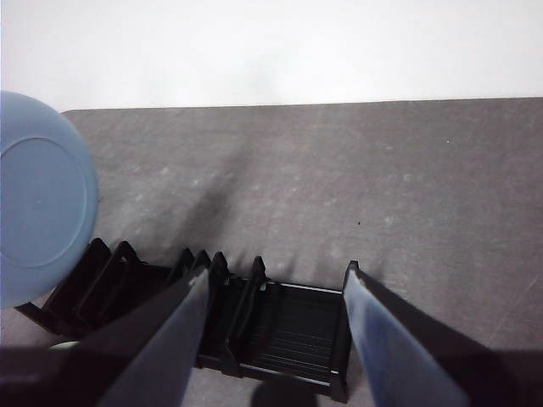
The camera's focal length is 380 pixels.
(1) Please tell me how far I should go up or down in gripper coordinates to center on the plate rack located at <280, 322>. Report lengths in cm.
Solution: down 22.3 centimeters
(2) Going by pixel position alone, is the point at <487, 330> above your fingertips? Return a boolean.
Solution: false
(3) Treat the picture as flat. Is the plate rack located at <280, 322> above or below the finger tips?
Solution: below
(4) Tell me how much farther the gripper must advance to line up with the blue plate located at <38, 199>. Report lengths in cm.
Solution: 21.3 centimeters
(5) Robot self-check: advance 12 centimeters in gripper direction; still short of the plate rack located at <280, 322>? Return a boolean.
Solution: true
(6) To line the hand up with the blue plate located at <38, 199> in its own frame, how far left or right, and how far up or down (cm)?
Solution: left 21.8 centimeters, down 5.2 centimeters
